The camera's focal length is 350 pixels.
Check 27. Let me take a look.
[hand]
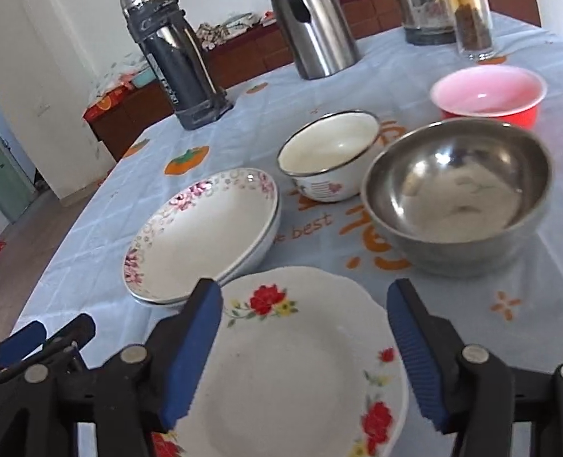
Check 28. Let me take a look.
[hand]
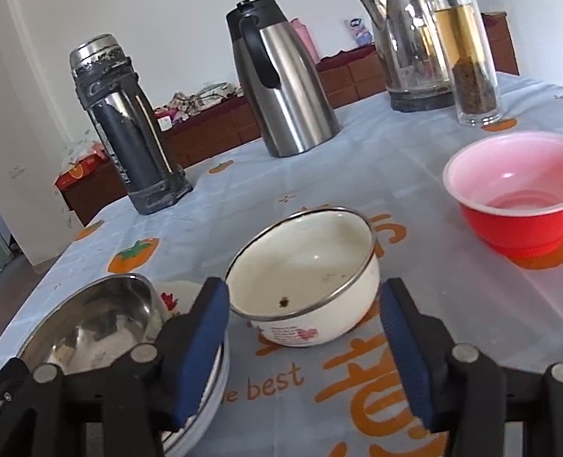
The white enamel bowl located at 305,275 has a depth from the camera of 28 centimetres.
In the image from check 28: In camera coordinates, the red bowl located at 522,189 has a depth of 22 centimetres.
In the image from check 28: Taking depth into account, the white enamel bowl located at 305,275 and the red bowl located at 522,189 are 19 centimetres apart.
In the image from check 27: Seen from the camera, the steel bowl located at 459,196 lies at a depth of 22 centimetres.
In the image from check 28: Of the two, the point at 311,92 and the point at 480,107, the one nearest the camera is the point at 480,107.
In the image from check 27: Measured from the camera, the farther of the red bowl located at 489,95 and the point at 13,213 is the point at 13,213.
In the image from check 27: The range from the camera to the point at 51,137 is 322 centimetres.
